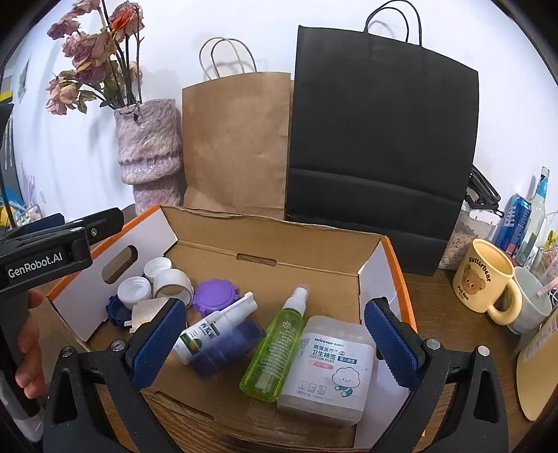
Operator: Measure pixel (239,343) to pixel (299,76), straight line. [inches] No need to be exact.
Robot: 12 inches.
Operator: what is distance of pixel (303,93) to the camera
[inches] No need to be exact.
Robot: 8 inches.
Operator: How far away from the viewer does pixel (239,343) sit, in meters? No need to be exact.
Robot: 0.17 meters.
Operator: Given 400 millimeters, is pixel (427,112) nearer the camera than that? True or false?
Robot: True.
